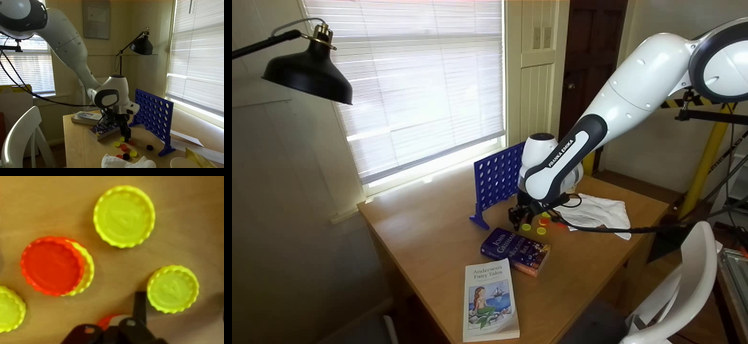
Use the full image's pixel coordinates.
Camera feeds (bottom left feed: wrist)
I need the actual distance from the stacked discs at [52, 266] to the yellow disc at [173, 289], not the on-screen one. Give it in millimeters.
70 mm
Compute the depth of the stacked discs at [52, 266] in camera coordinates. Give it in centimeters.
13.7 cm
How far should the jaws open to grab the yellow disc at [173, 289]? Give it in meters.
0.032 m
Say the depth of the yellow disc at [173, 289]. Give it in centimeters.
16.0 cm
